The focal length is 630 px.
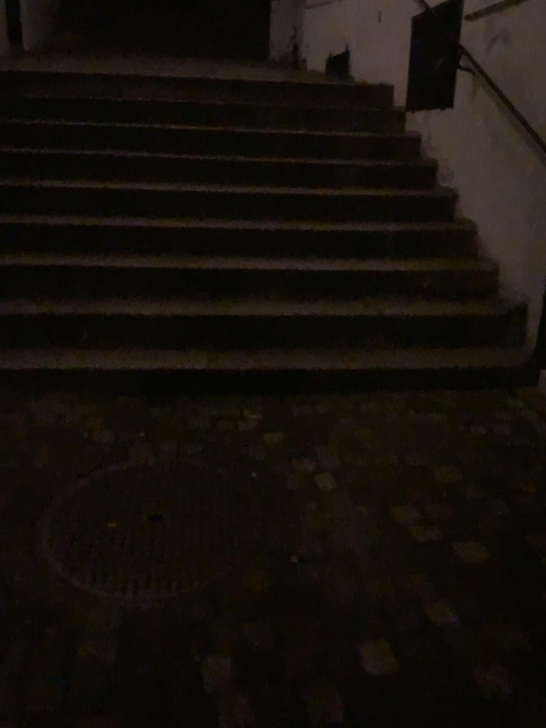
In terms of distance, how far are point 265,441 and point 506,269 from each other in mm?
1682

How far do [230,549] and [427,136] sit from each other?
328 cm

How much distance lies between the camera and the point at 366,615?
1.63 m

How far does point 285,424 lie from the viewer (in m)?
2.58

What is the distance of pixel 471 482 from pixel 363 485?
37cm

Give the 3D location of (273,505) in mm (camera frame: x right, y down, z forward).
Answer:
(2, 473, 2095)

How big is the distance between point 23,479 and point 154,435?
0.52 meters

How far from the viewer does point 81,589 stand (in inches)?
66.9

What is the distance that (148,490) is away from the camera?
2.15m

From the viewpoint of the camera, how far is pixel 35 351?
9.20 ft

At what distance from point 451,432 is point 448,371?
47 centimetres

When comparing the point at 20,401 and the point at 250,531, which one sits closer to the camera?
the point at 250,531

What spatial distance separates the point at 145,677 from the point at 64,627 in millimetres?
260

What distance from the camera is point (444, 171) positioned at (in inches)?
153

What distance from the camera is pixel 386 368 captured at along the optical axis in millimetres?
2886

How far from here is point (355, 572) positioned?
1.78 m

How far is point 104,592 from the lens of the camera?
1698mm

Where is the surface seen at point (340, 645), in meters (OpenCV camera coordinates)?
(0.16, 0.69, 1.54)

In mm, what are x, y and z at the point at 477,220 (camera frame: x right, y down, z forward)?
(1151, -809, 3517)
